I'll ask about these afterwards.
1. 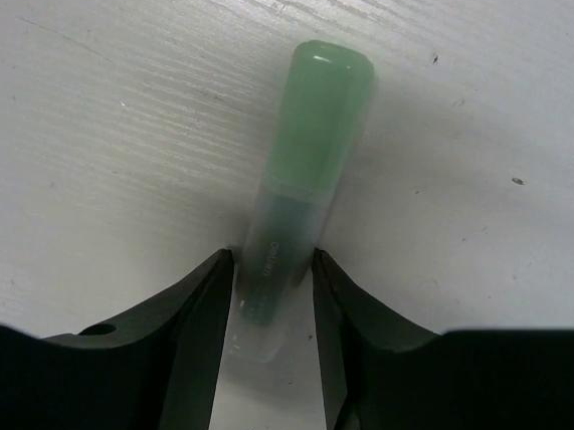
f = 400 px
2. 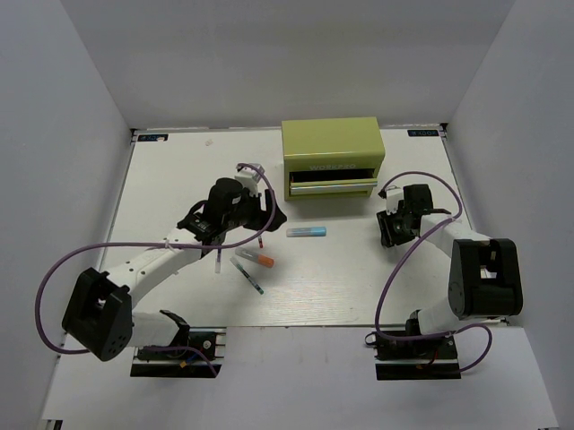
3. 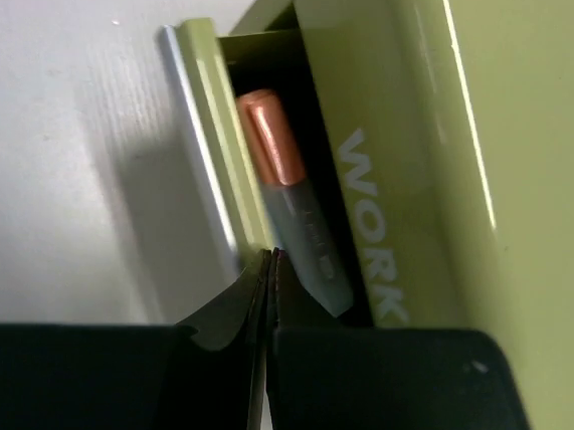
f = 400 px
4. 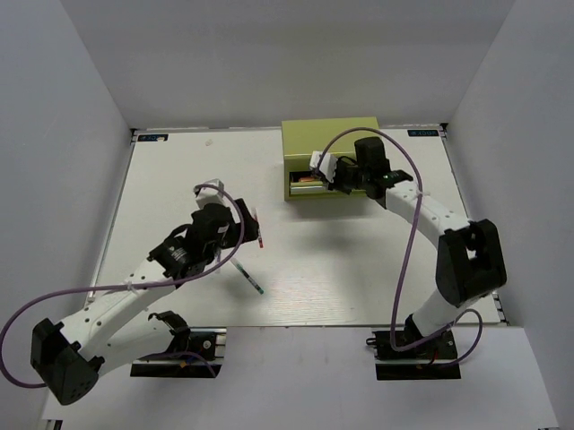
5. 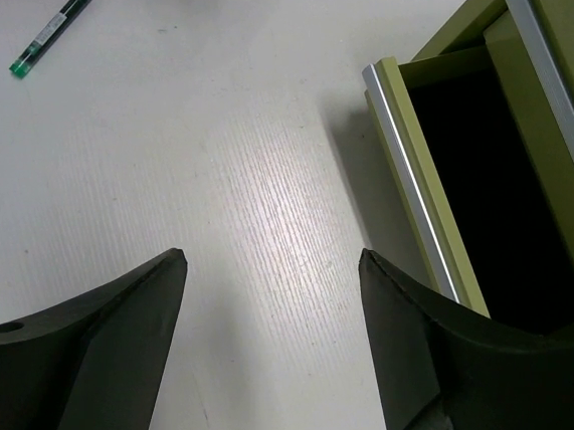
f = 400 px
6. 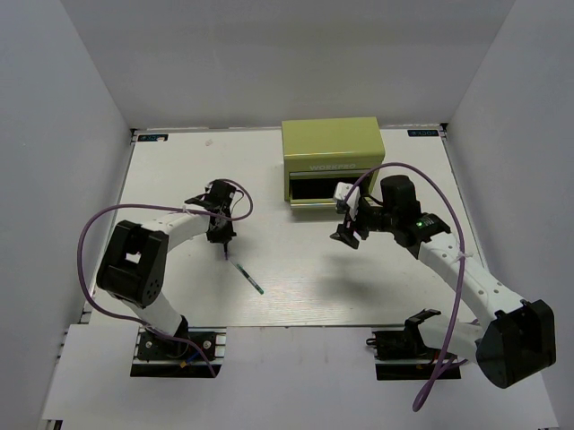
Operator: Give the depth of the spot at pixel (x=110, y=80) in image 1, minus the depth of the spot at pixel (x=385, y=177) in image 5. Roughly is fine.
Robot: -21 centimetres
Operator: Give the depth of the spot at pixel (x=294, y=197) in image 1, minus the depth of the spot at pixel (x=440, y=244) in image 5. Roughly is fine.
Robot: -12 centimetres
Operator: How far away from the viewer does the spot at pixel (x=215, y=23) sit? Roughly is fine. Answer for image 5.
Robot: 33 centimetres
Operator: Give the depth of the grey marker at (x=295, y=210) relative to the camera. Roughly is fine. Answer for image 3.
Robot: 19 centimetres
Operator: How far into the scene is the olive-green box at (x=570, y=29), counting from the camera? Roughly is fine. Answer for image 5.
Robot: 20 centimetres
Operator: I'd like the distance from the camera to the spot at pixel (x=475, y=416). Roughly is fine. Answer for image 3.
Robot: 3 centimetres
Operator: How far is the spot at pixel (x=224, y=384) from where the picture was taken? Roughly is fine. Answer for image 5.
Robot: 29 centimetres
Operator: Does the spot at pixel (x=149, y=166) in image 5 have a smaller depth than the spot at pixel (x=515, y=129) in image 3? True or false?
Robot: false
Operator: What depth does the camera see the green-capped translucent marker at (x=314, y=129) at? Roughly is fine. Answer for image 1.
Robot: 12 centimetres
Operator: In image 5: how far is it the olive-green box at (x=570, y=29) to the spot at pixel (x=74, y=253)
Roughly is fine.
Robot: 33 centimetres
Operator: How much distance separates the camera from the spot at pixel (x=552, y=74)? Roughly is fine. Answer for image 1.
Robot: 12 centimetres
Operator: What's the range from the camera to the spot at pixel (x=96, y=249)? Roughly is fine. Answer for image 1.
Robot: 15 centimetres
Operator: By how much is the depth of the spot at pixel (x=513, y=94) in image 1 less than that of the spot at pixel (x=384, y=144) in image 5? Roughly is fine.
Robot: 18 centimetres
